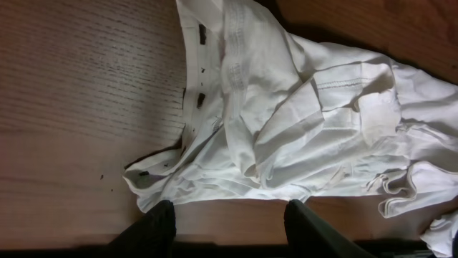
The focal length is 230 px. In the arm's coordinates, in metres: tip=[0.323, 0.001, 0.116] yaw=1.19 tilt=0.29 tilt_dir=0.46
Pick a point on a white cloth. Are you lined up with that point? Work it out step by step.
White cloth: at (318, 119)
Going straight down, the gripper lands at: (198, 84)
Gap right in the image ≈ 0.101 m
Gap up in the image ≈ -0.033 m
Image right, in the arm's axes = (cos(yaw), sin(yaw)) = (cos(1.19), sin(1.19)) = (0.372, 0.928)
Image up, in the arm's axes = (-sin(yaw), cos(yaw)) = (-0.928, 0.372)
Move = gap right × image right + gap up × image up = 0.101 × (0.372, 0.928) + (-0.033) × (-0.928, 0.372) = (0.068, 0.081) m
Goal = tip + move = (0.323, 0.001) + (0.068, 0.081) = (0.391, 0.082) m
Distance to move = √(0.068² + 0.081²) = 0.106 m
Lined up (within 0.02 m)? 0.106 ≥ 0.02, so no
